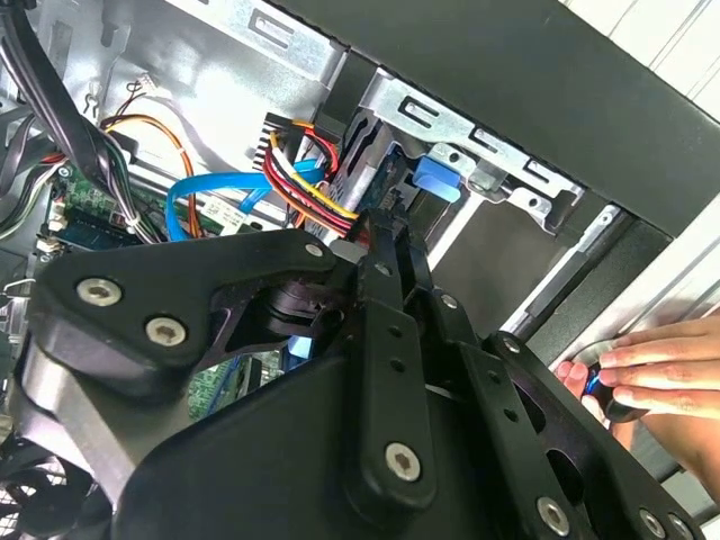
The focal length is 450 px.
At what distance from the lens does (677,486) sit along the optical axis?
2051 millimetres

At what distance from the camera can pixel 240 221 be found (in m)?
0.27

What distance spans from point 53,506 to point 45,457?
0.138ft

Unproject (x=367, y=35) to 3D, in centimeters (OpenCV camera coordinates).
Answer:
(0.3, -6.2, 11.8)

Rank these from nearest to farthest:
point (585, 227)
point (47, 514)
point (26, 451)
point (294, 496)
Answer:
point (294, 496) → point (585, 227) → point (47, 514) → point (26, 451)

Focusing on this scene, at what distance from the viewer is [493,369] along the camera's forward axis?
0.10 metres

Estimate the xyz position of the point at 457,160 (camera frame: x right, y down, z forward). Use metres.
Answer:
(0.034, -0.037, 0.152)

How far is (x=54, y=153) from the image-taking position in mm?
259

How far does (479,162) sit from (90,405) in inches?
5.42

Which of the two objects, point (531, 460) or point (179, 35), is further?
point (179, 35)

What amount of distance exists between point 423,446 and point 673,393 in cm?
40.0

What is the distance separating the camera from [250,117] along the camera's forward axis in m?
0.29

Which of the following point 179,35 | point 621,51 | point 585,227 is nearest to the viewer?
point 621,51

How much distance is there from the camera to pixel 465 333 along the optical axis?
11.4cm

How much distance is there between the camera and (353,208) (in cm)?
17.1

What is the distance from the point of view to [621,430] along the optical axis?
0.43 meters

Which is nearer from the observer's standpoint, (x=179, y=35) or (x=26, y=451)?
(x=179, y=35)

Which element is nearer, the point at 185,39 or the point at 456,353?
the point at 456,353

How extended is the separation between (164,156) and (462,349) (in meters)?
0.26

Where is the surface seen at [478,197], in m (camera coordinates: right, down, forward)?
(0.044, -0.026, 0.163)

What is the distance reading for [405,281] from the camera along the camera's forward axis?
13.8cm

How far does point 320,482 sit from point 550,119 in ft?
0.40

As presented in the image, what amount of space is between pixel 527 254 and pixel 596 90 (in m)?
0.08
